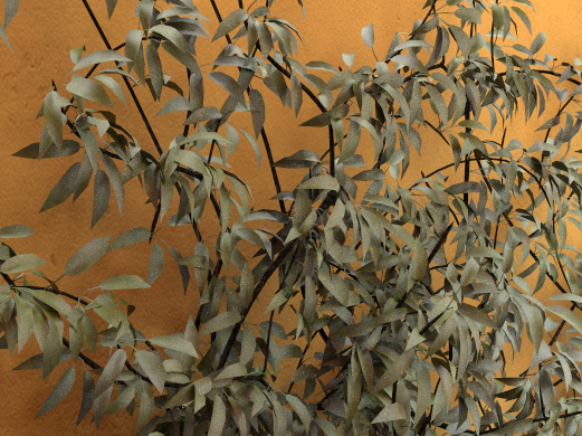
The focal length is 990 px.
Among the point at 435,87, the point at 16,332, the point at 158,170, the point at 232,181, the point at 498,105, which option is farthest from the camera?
the point at 498,105

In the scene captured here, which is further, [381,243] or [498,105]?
[498,105]

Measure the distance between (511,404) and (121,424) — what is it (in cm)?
105

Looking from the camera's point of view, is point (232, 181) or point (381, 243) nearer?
point (232, 181)

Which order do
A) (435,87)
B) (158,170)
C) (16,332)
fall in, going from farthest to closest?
(435,87) → (158,170) → (16,332)

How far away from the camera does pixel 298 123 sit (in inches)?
75.4

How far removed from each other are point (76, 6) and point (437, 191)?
68cm

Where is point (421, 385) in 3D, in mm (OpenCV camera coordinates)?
(178, 228, 1344)

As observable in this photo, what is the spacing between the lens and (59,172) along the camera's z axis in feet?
5.22

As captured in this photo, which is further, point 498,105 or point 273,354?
point 498,105

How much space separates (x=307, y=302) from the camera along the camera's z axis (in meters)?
1.51

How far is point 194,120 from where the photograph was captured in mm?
1438

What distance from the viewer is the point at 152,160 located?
1332 millimetres

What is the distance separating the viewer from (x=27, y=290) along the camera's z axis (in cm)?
135

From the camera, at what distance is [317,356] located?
168 centimetres

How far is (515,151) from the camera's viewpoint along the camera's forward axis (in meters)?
2.34

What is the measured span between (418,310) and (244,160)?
0.46 meters

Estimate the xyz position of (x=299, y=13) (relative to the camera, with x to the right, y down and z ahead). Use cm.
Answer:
(2, -39, 192)

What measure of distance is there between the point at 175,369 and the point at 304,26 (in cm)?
86

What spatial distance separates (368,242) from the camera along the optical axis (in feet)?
5.13

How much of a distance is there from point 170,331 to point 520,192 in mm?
845

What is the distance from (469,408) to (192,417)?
1.64 ft

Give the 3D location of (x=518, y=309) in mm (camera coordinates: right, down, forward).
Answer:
(438, 175, 1909)
